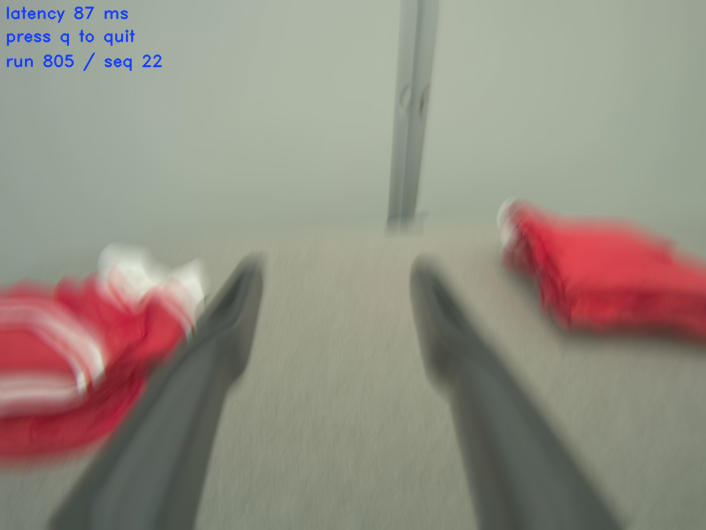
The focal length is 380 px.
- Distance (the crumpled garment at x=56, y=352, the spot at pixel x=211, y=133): 0.56 metres
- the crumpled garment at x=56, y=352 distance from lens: 0.21 metres
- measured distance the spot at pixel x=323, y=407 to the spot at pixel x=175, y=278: 0.19 metres
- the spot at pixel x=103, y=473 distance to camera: 0.05 metres
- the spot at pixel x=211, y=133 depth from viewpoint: 0.68 metres
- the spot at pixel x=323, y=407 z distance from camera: 0.24 metres
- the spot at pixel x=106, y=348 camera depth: 0.22 metres
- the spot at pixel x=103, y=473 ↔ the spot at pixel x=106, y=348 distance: 0.20 metres
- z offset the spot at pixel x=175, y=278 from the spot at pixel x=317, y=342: 0.05 metres
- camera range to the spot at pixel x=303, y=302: 0.33 metres
